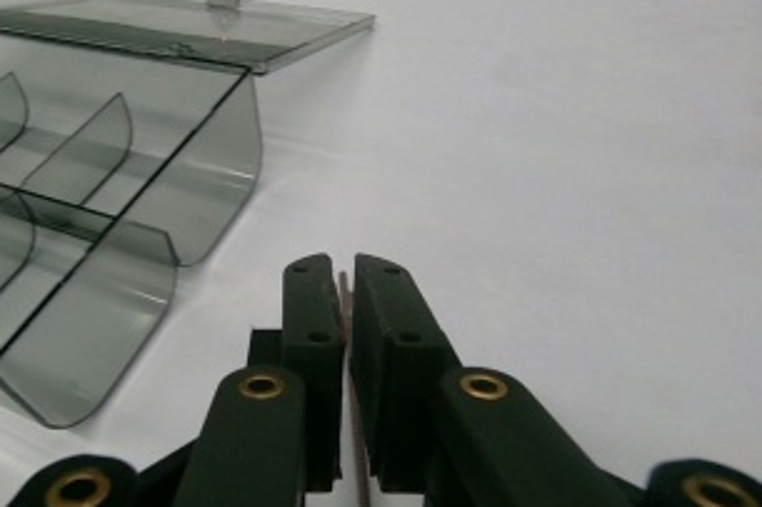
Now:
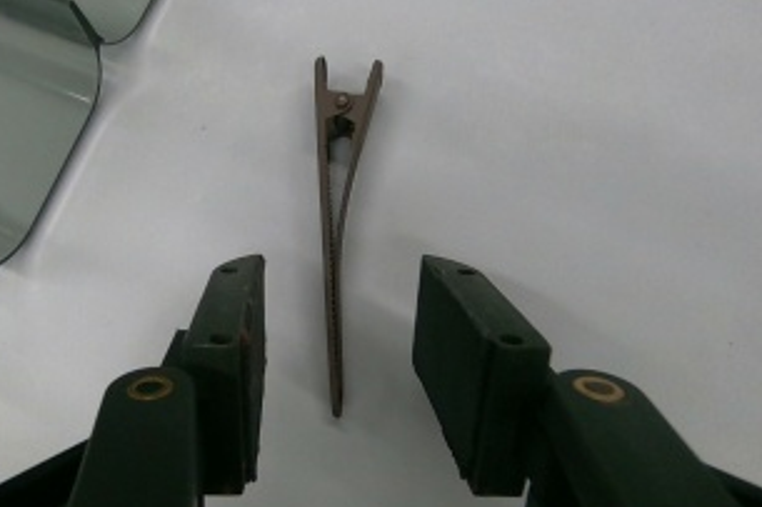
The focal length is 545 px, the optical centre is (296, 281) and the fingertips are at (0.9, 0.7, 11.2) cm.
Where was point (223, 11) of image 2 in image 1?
[269, 247]
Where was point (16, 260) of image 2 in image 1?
[85, 426]
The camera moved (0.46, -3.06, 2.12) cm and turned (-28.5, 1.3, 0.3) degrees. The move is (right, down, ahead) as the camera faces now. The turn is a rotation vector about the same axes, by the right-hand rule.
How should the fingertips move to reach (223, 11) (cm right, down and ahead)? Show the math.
Same point in image 1: (269, 247)
Lens distortion: small
Without the rotation = (269, 247) rotated by (28.5, -1.3, -0.3) degrees = (249, -61)
Shift in y = -61 - 11 = -72 px
Pixels from centre = -61 - 281 = -342 px
Depth = (focal length * move down - pixels from centre * move ahead) / shift = (545 * (-3.06) - (-342) * 2.12) / (-72) = (-1667.7 - (-725.04)) / (-72) = -942.66 / (-72) = 13.1 cm
Right of the camera = (x - centre x) * depth / focal length = (223 - 296) * 13.1 / 545 = -1.8 cm
Down from the camera = (y - centre y) * depth / focal length = (11 - 281) * 13.1 / 545 = -6.5 cm
Offset = (right, down, depth) - fingertips = (-1.8, -6.5, 13.1) - (0.9, 0.7, 11.2) = (-2.7, -7.2, 1.9) cm
Would the fingertips close on that exact spot? no
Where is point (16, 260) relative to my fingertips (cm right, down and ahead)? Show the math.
Same point in image 1: (85, 426)
Lens distortion: small
Without the rotation = (85, 426) rotated by (28.5, -1.3, -0.3) degrees = (72, 150)
Shift in y = 150 - 260 = -110 px
Pixels from centre = 150 - 281 = -131 px
Depth = (focal length * move down - pixels from centre * move ahead) / shift = (545 * (-3.06) - (-131) * 2.12) / (-110) = (-1667.7 - (-277.72)) / (-110) = -1389.98 / (-110) = 12.6 cm
Right of the camera = (x - centre x) * depth / focal length = (16 - 296) * 12.6 / 545 = -6.5 cm
Down from the camera = (y - centre y) * depth / focal length = (260 - 281) * 12.6 / 545 = -0.5 cm
Offset = (right, down, depth) - fingertips = (-6.5, -0.5, 12.6) - (0.9, 0.7, 11.2) = (-7.4, -1.2, 1.4) cm
Would the fingertips close on that exact spot? no
